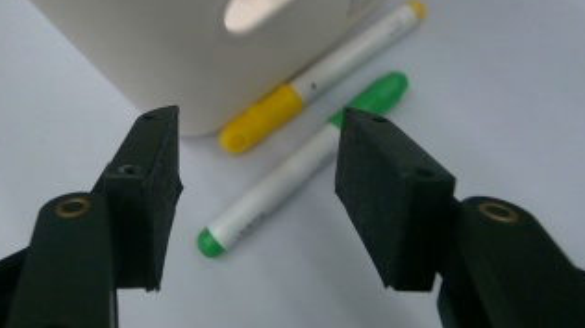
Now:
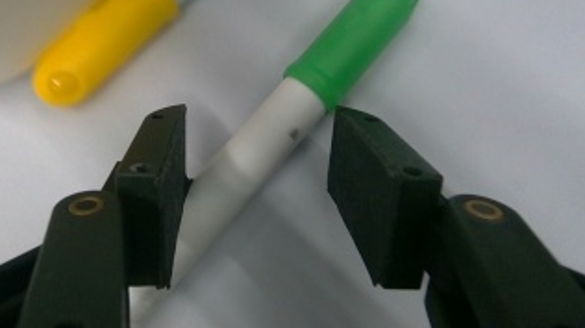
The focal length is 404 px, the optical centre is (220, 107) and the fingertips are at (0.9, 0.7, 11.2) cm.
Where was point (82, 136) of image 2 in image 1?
[239, 172]
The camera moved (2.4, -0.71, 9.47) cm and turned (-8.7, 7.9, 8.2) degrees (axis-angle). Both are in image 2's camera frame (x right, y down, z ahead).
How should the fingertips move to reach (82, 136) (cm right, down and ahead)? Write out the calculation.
Match in image 1: (239, 172)
Lens distortion: small
Corrected for the turn = (239, 172) rotated by (8.7, -7.9, -8.2) degrees = (188, 111)
Disparity in x = 188 - 82 = 106 px
Pixels from centre = 188 - 220 = -32 px
Depth = (focal length · move right - pixels from centre · move ahead) / disparity = (404 · 2.4 - (-32) · 9.47) / 106 = (969.6 - (-303.04)) / 106 = 1272.64 / 106 = 12.0 cm
Right of the camera = (x - centre x) · depth / focal length = (82 - 220) · 12.0 / 404 = -4.1 cm
Down from the camera = (y - centre y) · depth / focal length = (136 - 107) · 12.0 / 404 = 0.9 cm
From the fingertips = (right, down, depth) - fingertips = (-4.1, 0.9, 12.0) - (0.9, 0.7, 11.2) = (-5.0, 0.2, 0.8) cm
If I closed now, would that point be between the fingertips? maybe
